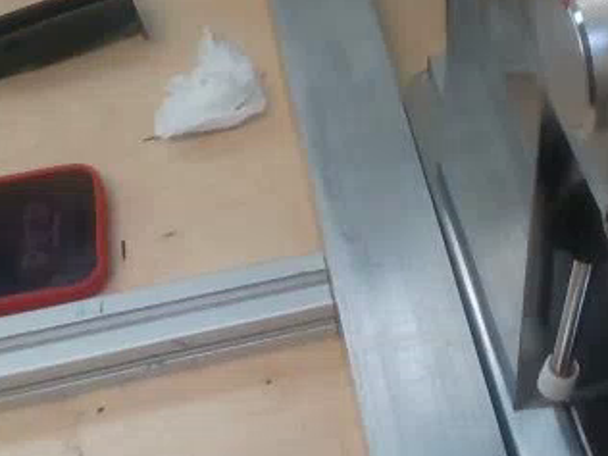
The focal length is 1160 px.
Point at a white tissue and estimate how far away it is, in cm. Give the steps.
Location: (218, 95)
Endpoints: (190, 133), (245, 54)
Size in pixels = sqrt((245 - 190)**2 + (133 - 54)**2) = 96 px
Real size ~ 5.1 cm
Distance = focal length * real size / size in pixels = 1160 * 5.1 / 96 = 61.6 cm
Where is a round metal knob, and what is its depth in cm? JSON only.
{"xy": [593, 35], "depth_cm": 24.5}
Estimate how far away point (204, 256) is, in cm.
56.4
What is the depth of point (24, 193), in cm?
57.3
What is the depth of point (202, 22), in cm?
66.4
